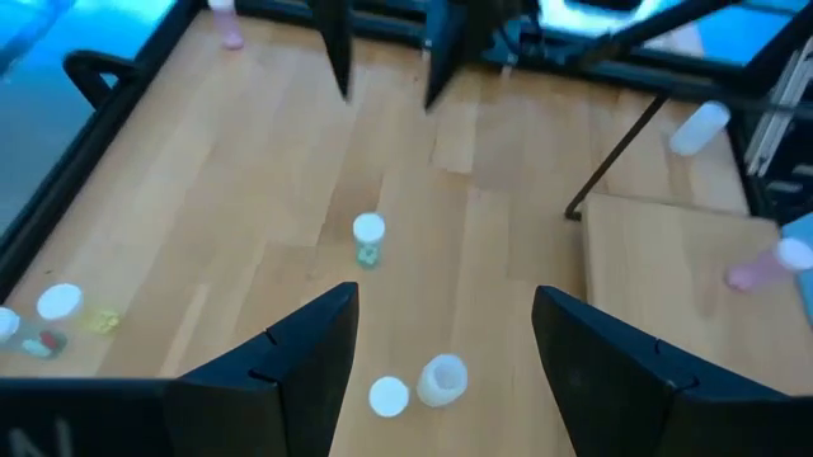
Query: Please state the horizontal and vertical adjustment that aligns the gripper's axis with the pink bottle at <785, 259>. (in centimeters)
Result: 28.5 right, then 7.5 down
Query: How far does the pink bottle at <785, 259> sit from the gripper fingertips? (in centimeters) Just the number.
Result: 35.6
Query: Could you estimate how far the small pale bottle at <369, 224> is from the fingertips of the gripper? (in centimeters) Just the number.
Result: 24.2
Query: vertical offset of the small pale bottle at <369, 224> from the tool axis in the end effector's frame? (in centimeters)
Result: 5.6 down
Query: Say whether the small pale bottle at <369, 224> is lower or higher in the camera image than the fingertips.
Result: higher
